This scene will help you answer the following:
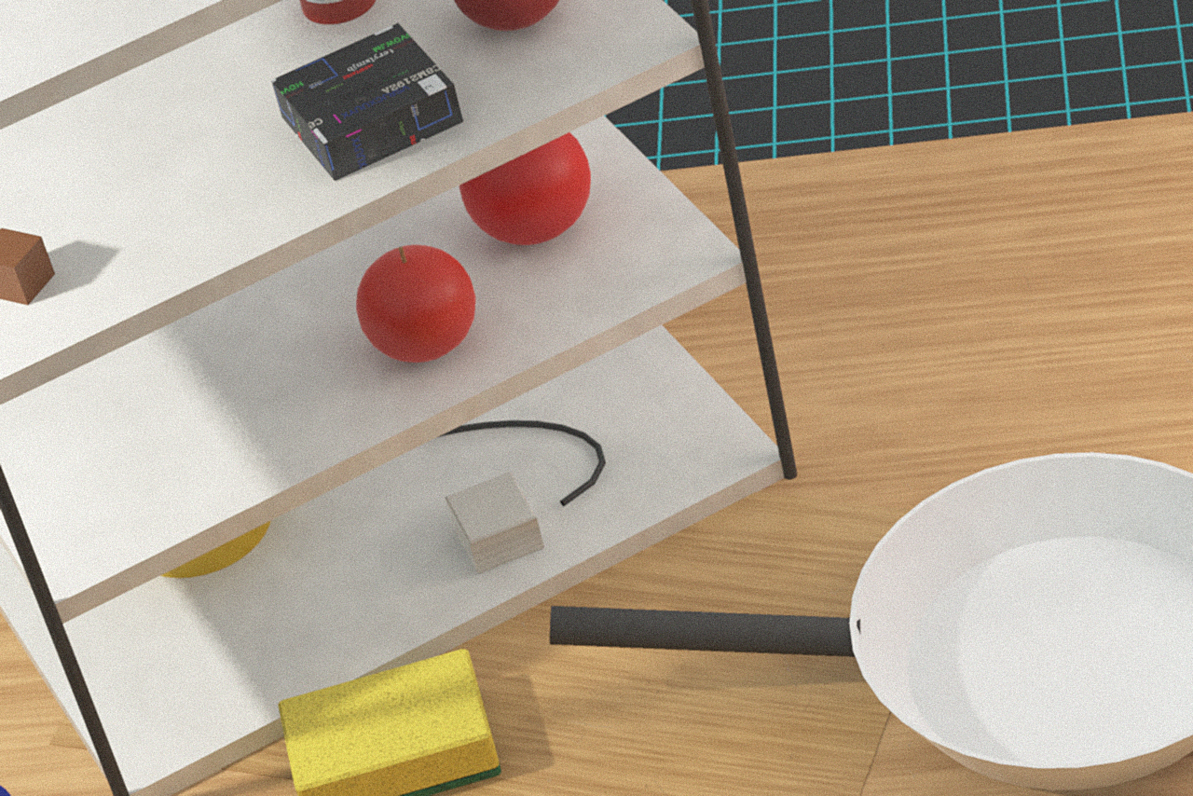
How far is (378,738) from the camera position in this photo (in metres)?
2.03

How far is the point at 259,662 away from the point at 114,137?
1.077 feet

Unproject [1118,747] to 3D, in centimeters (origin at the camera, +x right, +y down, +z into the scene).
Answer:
(28.3, 18.9, 197.0)

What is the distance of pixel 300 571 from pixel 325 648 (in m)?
0.07

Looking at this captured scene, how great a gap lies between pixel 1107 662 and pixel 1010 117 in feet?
5.58

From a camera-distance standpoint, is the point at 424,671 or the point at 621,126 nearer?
the point at 424,671

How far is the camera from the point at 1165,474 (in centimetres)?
206.4

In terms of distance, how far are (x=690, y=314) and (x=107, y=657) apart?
434 mm

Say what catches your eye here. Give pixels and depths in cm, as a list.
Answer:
- pan (1002, 621): 205.5 cm
- block (22, 266): 188.8 cm

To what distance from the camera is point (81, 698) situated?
2.00 m

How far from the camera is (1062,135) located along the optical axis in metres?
2.37

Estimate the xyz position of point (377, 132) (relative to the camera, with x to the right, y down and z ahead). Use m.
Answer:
(-0.116, -0.140, 1.926)

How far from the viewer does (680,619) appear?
2018 mm

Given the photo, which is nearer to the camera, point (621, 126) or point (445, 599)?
point (445, 599)

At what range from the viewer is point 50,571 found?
1.98 metres

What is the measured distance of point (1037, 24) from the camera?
3.76 m

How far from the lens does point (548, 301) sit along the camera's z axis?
6.796ft
